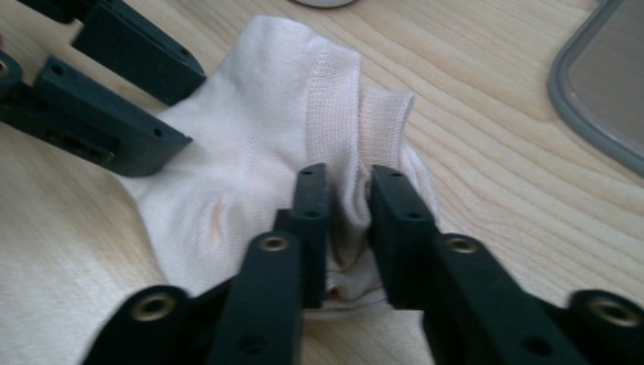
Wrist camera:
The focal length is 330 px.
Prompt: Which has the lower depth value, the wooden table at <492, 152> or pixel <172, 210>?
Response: pixel <172, 210>

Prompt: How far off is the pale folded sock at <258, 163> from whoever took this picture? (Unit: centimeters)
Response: 9.9 centimeters

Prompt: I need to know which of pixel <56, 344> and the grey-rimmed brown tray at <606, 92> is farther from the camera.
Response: the grey-rimmed brown tray at <606, 92>

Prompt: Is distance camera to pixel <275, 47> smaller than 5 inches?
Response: yep

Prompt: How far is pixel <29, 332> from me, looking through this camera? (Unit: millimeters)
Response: 95 millimeters

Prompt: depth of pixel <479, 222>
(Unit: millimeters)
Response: 121 millimeters

